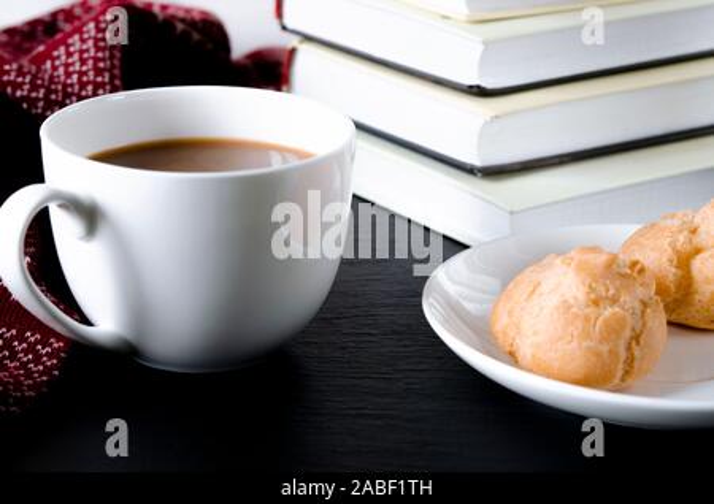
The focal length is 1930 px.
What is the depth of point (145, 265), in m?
0.538
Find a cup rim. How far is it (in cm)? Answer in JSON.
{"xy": [195, 175], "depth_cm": 52.5}
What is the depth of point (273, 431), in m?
0.537
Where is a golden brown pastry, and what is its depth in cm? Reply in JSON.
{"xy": [583, 319], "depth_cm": 53.5}
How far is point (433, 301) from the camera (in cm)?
57.2
